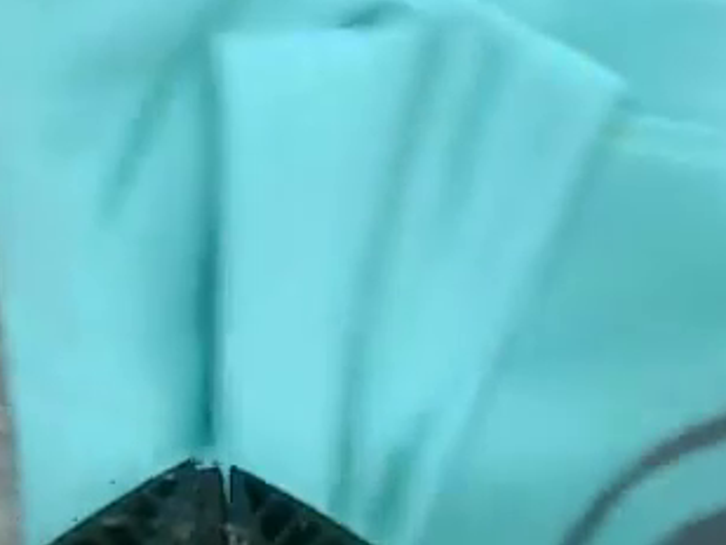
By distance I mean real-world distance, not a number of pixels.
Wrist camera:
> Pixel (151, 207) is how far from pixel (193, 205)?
0.6 centimeters
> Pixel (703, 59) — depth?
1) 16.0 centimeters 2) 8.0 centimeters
1)
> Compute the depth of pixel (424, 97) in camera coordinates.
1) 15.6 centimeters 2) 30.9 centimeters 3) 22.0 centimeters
1)
